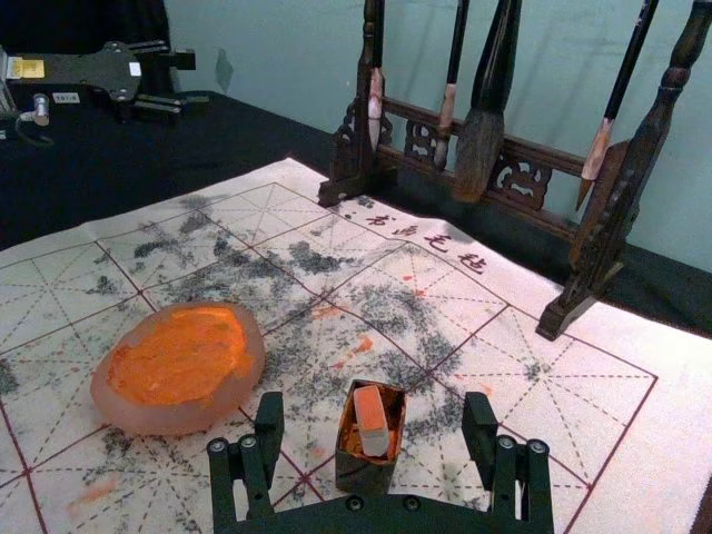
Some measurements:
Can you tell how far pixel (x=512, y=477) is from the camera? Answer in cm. ~12.7 cm
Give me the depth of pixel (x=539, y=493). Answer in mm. ~121 mm
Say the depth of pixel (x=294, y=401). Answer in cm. ~25.2 cm
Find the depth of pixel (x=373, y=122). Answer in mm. ~406 mm
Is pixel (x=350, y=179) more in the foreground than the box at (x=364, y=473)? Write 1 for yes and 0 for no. 0
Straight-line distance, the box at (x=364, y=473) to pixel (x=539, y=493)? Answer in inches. ~3.4 in
